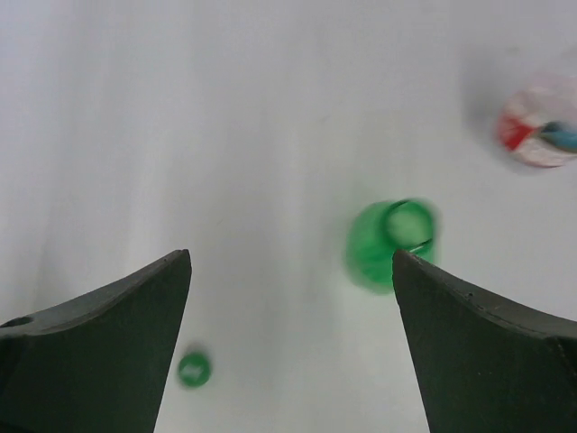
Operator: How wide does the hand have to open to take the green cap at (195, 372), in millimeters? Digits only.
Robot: 29
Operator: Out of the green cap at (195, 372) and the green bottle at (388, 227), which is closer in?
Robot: green bottle
